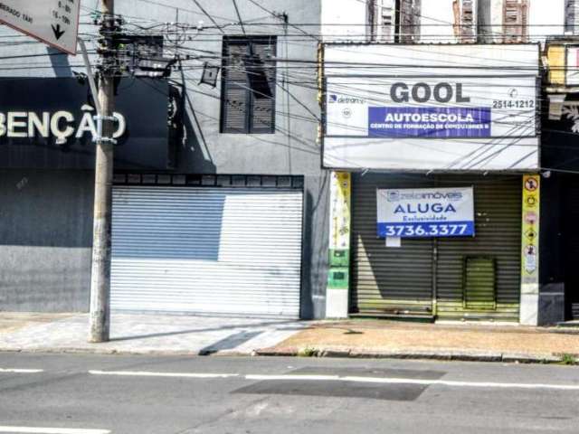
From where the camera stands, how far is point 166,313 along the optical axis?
18.1m

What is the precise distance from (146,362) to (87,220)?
693cm

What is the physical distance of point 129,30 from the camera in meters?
17.5

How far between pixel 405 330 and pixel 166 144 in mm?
6618

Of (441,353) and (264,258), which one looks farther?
(264,258)

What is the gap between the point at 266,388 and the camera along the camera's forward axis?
9.56 meters

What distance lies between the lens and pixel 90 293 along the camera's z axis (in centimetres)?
1833

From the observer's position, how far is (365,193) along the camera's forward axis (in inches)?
688

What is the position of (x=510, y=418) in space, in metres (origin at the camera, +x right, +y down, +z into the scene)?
(2.26, 2.06, 7.87)

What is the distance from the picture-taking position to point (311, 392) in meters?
9.24

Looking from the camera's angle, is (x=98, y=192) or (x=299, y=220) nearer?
(x=98, y=192)

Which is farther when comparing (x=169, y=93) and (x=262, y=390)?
(x=169, y=93)

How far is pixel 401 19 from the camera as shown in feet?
56.7

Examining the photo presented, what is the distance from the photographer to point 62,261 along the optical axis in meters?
18.5

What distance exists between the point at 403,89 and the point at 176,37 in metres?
5.64

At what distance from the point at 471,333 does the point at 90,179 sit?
953 cm

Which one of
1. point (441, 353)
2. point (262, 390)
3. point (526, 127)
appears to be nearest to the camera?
point (262, 390)

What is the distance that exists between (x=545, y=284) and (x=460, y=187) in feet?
9.09

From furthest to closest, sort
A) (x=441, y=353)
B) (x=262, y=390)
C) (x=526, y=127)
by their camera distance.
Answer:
(x=526, y=127), (x=441, y=353), (x=262, y=390)

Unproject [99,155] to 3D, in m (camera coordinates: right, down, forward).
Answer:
(-3.48, -1.12, 14.06)

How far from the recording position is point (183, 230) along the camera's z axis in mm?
18172

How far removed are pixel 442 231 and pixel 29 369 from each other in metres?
9.31

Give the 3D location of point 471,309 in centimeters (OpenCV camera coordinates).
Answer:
(404, 205, 1703)
